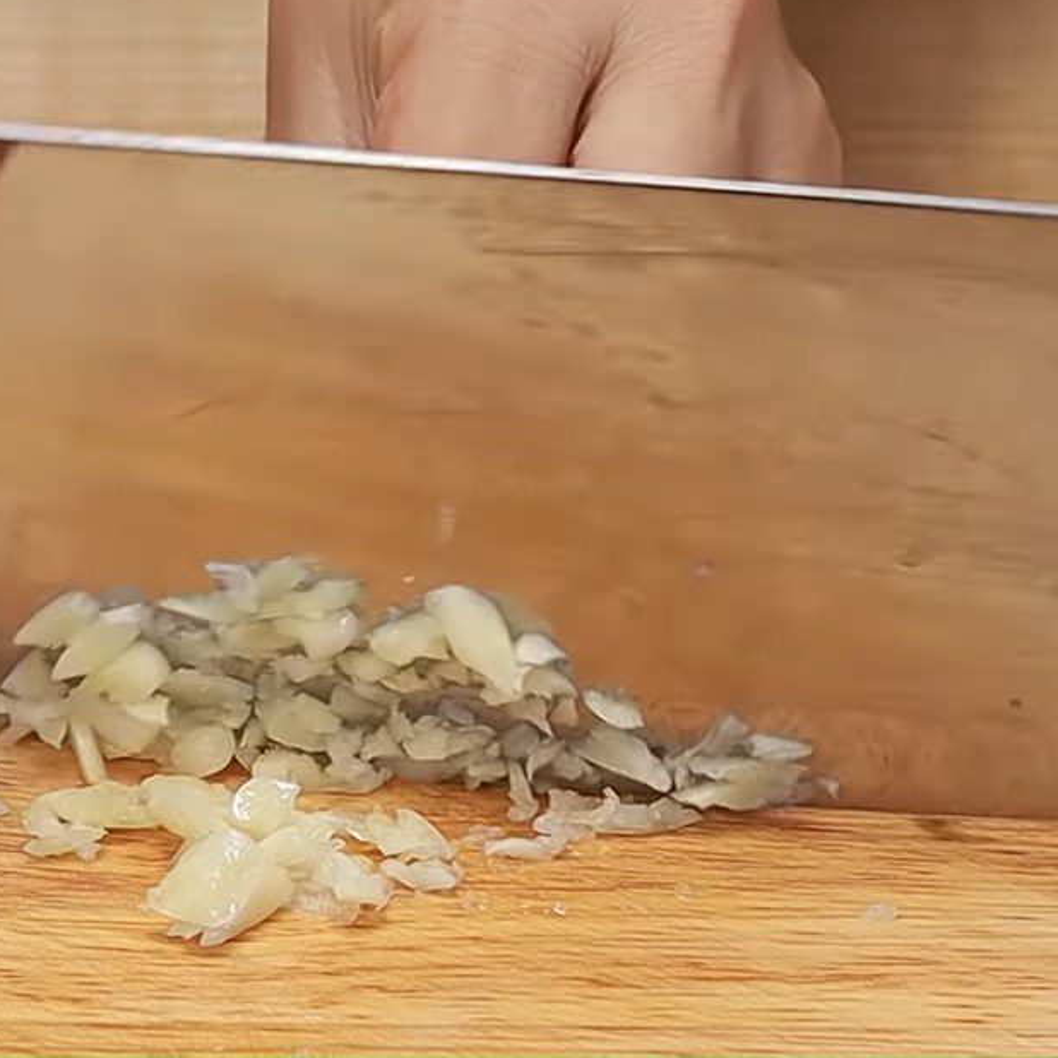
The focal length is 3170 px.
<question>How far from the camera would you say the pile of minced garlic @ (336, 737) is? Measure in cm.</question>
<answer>approximately 44 centimeters</answer>
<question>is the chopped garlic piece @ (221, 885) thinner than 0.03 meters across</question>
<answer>yep</answer>
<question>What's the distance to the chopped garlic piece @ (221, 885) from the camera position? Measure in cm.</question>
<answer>approximately 41 centimeters</answer>
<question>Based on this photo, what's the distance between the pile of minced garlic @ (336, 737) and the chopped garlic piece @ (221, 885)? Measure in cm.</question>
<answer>approximately 3 centimeters</answer>
